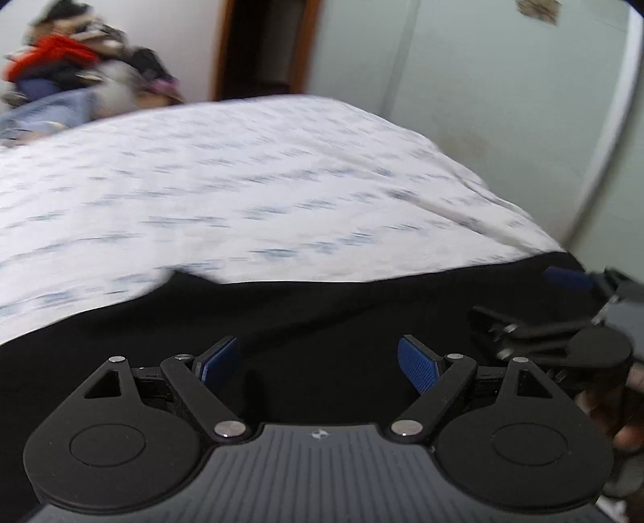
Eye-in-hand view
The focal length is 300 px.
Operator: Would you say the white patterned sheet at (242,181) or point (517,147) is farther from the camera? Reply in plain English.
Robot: Point (517,147) is further away.
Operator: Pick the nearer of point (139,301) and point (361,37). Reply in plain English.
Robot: Point (139,301) is nearer.
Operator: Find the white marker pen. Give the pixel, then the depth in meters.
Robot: I can't find the white marker pen in this picture.
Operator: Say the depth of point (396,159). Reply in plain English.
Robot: Approximately 0.453 m.
